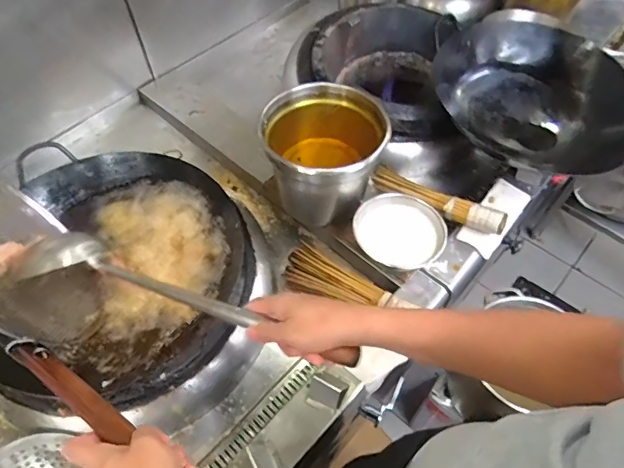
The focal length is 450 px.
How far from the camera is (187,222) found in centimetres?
79.2

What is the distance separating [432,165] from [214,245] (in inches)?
22.09

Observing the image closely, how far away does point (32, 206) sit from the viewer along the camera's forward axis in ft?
2.34

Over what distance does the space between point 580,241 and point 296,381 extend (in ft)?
4.58

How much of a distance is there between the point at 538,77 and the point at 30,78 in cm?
117.7

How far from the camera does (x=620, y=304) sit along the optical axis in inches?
62.79

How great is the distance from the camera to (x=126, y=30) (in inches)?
42.26

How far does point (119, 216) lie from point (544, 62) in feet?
3.16

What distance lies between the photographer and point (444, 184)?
1074 mm

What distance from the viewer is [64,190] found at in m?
0.81

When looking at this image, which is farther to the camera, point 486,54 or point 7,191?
point 486,54

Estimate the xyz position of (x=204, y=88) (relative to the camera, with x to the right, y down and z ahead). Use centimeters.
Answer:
(-27.8, -37.6, 117.4)

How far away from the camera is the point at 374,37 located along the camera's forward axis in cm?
126.1

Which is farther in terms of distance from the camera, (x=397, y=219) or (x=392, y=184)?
(x=392, y=184)

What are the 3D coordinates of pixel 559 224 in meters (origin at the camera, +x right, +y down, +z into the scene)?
(0.940, -0.035, 1.727)

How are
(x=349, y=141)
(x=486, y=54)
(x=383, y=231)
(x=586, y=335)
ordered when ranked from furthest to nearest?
(x=486, y=54), (x=349, y=141), (x=383, y=231), (x=586, y=335)

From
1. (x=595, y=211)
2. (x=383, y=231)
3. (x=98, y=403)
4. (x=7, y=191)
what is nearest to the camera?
(x=98, y=403)

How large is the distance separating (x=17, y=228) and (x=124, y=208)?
168mm

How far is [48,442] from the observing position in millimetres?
676

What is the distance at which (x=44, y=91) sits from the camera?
3.579 feet

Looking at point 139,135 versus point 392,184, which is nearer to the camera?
point 392,184

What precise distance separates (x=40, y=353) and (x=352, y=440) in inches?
40.71

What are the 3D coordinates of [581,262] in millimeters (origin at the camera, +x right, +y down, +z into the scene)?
(990, 104, 1665)
